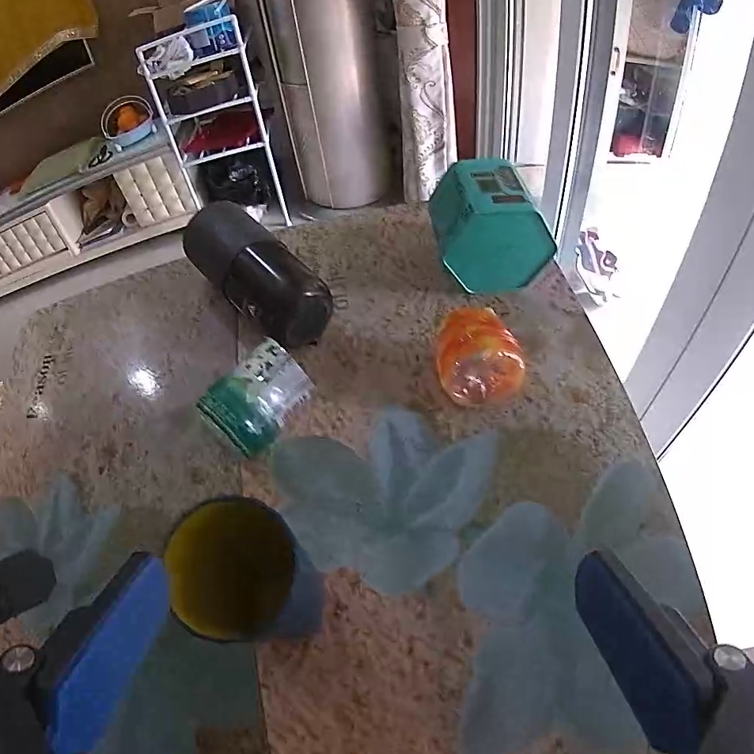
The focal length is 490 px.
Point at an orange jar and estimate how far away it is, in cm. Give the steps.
Pixel: (479, 358)
Endpoints: (470, 307), (487, 402)
Span in the image = sqrt((487 - 470)^2 + (402 - 307)^2) = 97 px
Actual span: about 7.3 cm
Depth = focal length * actual span / span in the image = 490 * 7.3 / 97 = 36.9 cm
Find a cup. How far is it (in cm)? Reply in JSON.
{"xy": [245, 543], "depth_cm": 26.8}
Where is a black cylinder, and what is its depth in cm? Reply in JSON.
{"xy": [228, 247], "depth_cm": 41.1}
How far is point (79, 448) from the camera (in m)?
0.408
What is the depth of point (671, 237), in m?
1.395
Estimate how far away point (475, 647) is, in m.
0.294
